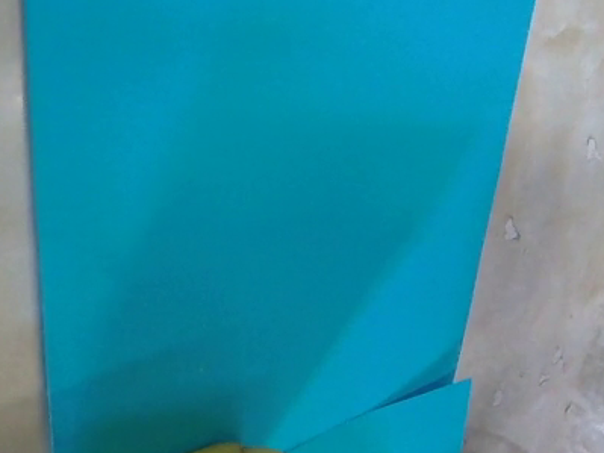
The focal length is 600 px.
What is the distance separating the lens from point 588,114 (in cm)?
17.8

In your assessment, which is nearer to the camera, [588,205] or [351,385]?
[351,385]

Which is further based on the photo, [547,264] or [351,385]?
[547,264]

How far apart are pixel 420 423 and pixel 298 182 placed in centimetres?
7.8

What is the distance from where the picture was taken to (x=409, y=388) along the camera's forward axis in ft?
0.432

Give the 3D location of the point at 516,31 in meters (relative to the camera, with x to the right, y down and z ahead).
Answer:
(0.044, -0.040, 0.129)

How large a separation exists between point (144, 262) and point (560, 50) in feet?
0.408

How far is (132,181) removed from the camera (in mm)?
67

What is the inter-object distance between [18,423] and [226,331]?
1.21 inches

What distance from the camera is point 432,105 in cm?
11.1

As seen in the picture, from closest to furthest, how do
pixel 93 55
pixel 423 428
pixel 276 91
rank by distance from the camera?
pixel 93 55
pixel 276 91
pixel 423 428

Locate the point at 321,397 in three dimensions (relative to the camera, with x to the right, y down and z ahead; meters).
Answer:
(0.003, 0.031, 0.106)

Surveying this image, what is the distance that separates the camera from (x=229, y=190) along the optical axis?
0.078 m

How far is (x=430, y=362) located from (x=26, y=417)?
0.095 meters

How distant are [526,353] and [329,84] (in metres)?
0.134

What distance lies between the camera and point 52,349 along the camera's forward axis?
0.063 metres

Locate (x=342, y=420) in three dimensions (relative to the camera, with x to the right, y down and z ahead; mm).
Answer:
(8, 37, 114)

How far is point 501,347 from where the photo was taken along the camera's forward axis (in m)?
0.173

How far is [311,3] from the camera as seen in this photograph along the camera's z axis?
0.082m

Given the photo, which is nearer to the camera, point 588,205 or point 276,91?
point 276,91

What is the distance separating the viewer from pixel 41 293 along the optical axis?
6.1 centimetres

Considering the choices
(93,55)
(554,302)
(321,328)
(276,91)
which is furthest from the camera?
(554,302)

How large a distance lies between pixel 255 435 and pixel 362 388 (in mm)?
29
